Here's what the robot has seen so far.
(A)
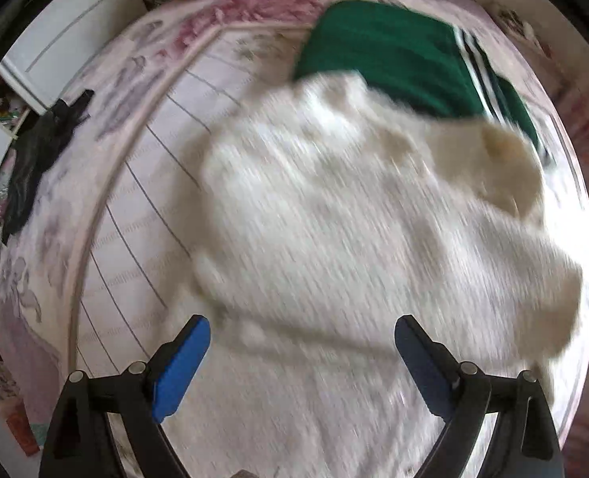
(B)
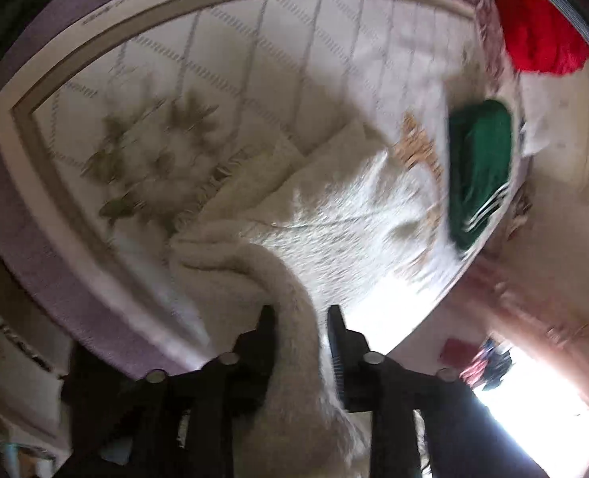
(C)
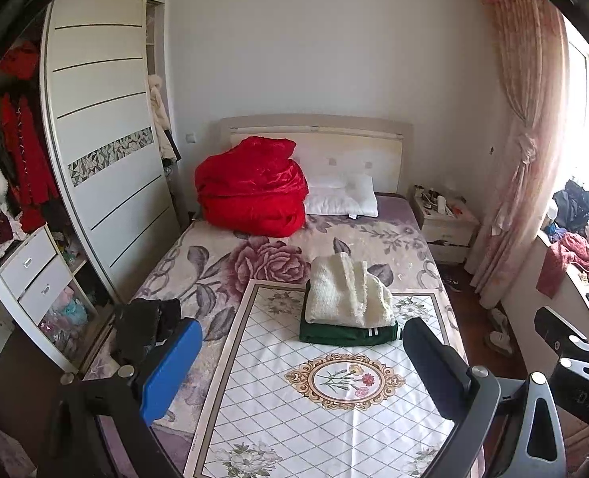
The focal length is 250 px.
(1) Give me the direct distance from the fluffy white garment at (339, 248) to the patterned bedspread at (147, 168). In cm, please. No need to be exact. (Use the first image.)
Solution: The patterned bedspread at (147, 168) lies at a distance from the fluffy white garment at (339, 248) of about 25 cm.
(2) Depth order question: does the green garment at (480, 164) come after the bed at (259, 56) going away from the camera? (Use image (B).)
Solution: Yes.
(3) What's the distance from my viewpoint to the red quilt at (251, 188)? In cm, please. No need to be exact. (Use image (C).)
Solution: The distance between the lens and the red quilt at (251, 188) is 121 cm.
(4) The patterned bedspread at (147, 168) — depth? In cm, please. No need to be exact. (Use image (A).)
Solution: The camera is separated from the patterned bedspread at (147, 168) by 26 cm.
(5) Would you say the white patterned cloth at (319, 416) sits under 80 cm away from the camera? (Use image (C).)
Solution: Yes.
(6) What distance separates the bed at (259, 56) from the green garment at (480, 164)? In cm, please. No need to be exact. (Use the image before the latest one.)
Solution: Taking depth into account, the bed at (259, 56) and the green garment at (480, 164) are 47 cm apart.
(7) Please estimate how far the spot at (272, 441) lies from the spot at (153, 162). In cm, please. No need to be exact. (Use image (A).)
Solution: distance from the spot at (272, 441) to the spot at (153, 162) is roughly 34 cm
